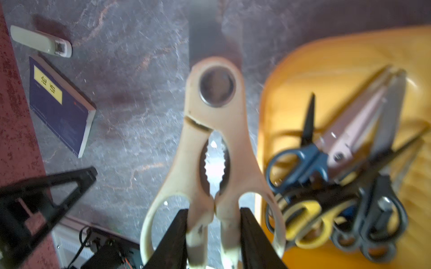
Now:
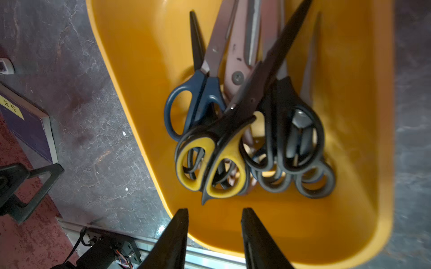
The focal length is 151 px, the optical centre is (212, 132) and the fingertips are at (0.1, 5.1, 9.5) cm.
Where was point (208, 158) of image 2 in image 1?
[309, 217]
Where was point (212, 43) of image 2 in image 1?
[332, 129]
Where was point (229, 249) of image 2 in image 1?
out of view
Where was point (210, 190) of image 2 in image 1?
[298, 241]
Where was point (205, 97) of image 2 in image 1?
[314, 166]
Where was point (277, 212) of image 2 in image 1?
[341, 265]
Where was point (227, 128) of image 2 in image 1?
[332, 199]
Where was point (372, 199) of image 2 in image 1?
out of view
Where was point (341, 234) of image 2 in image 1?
out of view
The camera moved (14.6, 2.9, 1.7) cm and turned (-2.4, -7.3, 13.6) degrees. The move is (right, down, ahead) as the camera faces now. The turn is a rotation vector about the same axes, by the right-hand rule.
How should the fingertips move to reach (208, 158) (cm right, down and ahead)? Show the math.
Match in image 1: (309, 217)
Lens distortion: small
Corrected for the turn = (309, 217) rotated by (2.4, 7.3, -13.6) degrees = (355, 188)
Shift in x = 355 - 208 = 147 px
Pixels from centre = 355 - 212 = 143 px
Depth = (focal length × move right - pixels from centre × move ahead) / shift = (151 × 14.6 - 143 × 1.7) / 147 = (2204.6 - 243.1) / 147 = 1961.5 / 147 = 13.3 cm
Right of the camera ≈ -0.4 cm
Down from the camera ≈ 2.1 cm
Offset = (right, down, depth) - fingertips = (-0.4, 2.1, 13.3) - (0.1, 5.1, 9.5) = (-0.5, -3.0, 3.8) cm
If I closed now, would that point be between the fingertips? no
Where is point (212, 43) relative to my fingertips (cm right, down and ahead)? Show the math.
Match in image 1: (332, 129)
Lens distortion: small
Corrected for the turn = (332, 129) rotated by (2.4, 7.3, -13.6) degrees = (362, 88)
Shift in x = 362 - 212 = 150 px
Pixels from centre = 362 - 212 = 150 px
Depth = (focal length × move right - pixels from centre × move ahead) / shift = (151 × 14.6 - 150 × 1.7) / 150 = (2204.6 - 255) / 150 = 1949.6 / 150 = 13.0 cm
Right of the camera ≈ -0.1 cm
Down from the camera ≈ -7.2 cm
Offset = (right, down, depth) - fingertips = (-0.1, -7.2, 13.0) - (0.1, 5.1, 9.5) = (-0.2, -12.3, 3.5) cm
If I closed now, would that point be between the fingertips? no
